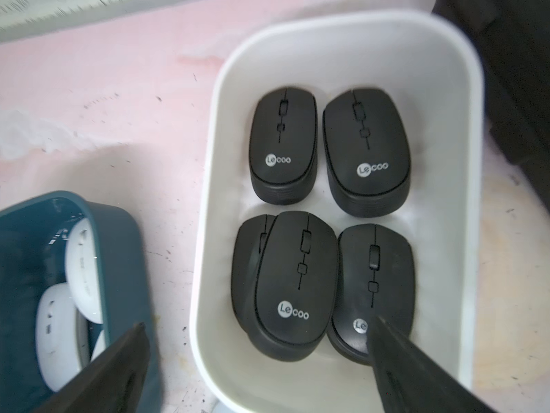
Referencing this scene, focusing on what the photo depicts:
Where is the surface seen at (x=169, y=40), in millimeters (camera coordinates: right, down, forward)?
(-123, -179, 255)

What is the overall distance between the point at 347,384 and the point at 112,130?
336mm

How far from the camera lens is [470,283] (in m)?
0.13

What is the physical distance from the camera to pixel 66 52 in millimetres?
285

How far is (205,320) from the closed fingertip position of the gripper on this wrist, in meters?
0.08

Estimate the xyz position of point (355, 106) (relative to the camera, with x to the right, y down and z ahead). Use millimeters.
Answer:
(63, -73, 187)

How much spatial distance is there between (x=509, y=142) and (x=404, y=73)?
8.3cm

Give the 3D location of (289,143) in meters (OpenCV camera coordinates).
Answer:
(0.011, -0.048, 0.188)

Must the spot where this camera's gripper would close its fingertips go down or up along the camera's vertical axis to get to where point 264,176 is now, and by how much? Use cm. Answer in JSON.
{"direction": "up", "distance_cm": 7.2}

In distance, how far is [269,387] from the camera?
168mm

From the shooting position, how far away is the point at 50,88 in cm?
28.6

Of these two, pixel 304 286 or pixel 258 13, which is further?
pixel 258 13

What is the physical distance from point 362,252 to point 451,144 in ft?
0.28

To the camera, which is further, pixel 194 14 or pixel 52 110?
pixel 52 110

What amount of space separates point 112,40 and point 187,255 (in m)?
0.27

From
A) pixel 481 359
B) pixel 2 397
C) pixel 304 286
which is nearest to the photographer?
pixel 304 286

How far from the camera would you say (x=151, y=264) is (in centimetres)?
24.0

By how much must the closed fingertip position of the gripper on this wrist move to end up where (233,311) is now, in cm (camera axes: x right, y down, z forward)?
(-2.7, 3.2, 9.5)

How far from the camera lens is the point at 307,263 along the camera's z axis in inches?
6.41

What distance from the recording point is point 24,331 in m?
0.23

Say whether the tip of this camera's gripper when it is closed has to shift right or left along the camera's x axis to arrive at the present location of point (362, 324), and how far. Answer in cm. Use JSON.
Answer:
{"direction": "right", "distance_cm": 6.8}

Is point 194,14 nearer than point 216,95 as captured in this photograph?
No

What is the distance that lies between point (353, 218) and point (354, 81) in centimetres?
10.7

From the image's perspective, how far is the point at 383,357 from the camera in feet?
0.29

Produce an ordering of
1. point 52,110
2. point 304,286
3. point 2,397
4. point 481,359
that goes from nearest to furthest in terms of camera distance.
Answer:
point 304,286 → point 481,359 → point 2,397 → point 52,110

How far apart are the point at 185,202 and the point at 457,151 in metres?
0.22

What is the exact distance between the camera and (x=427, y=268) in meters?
0.17
